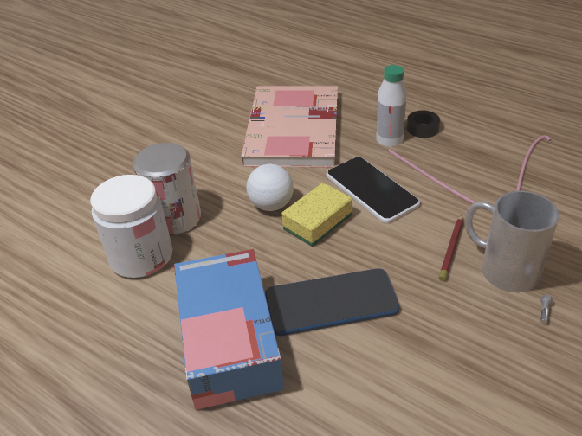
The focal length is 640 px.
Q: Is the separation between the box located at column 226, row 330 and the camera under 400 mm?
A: No.
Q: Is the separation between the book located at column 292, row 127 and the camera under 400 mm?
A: No.
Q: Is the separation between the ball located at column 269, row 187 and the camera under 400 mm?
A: No.
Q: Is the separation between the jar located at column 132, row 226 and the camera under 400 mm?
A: No.
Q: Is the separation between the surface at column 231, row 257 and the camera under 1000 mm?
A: Yes.
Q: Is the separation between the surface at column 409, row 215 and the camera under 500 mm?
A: No.
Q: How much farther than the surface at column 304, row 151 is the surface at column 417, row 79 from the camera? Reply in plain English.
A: The front-to-back separation from the surface at column 304, row 151 back to the surface at column 417, row 79 is 188 mm.
